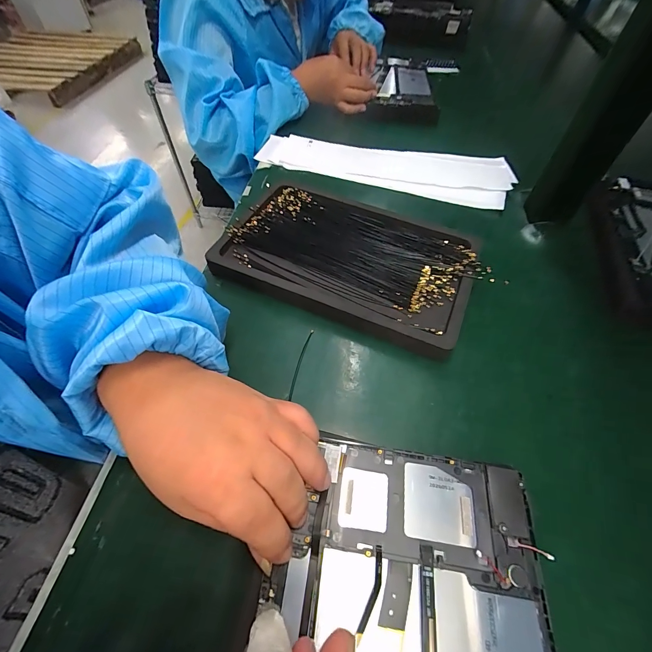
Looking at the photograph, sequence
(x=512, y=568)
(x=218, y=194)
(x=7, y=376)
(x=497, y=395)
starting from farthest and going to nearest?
(x=218, y=194) → (x=497, y=395) → (x=512, y=568) → (x=7, y=376)

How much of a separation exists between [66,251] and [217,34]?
53.6 cm

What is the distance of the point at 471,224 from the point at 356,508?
1.070 ft

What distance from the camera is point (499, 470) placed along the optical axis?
0.681ft

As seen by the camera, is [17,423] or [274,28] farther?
[274,28]

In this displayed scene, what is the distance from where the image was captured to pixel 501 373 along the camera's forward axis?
0.27 m

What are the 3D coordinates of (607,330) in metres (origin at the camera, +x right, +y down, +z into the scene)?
(0.256, 0.004, 0.300)

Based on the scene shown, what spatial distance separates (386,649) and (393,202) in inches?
16.19

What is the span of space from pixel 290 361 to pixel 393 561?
0.17m

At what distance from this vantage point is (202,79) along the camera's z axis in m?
0.52

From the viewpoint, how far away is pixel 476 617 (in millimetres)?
170

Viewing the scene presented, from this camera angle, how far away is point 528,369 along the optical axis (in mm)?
279

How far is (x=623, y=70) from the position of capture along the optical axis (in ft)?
0.91

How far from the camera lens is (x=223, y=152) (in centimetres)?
57.5

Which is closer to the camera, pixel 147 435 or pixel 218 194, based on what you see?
pixel 147 435

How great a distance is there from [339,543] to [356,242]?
0.887ft

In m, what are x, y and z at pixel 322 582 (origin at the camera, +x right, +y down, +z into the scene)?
(-0.002, 0.138, 0.177)

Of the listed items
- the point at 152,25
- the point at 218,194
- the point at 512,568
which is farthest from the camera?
the point at 218,194

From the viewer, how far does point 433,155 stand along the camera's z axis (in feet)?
1.54

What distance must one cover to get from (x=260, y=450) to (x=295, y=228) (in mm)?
258

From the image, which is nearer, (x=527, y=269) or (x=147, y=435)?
(x=147, y=435)

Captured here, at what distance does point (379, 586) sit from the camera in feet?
0.57

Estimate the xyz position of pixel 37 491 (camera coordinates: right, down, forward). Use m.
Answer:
(-0.169, 0.097, 0.193)
